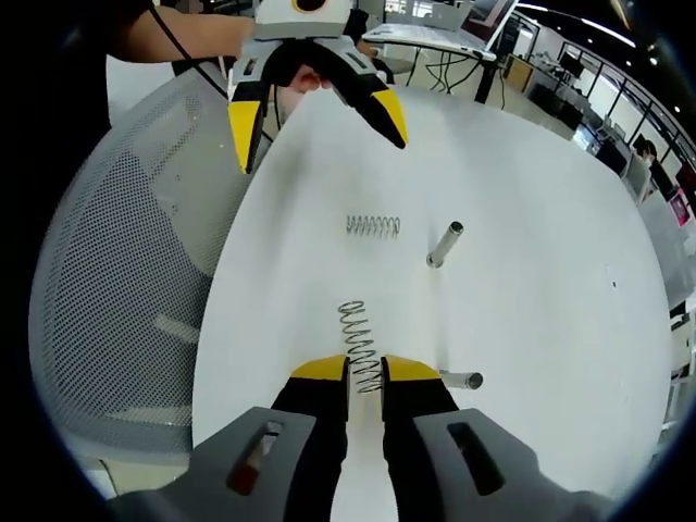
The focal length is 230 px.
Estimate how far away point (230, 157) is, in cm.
24.6
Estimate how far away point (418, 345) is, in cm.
17.8
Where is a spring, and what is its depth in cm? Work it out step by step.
Position in the image: (363, 225)
Edge pixels: (347, 224), (399, 227)
Apparent span = √((399 - 347)² + (227 - 224)²) = 52 px
Real span ≈ 5.3 cm
Depth = focal length · real span / apparent span = 230 · 5.3 / 52 = 23.4 cm
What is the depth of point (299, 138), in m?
0.305
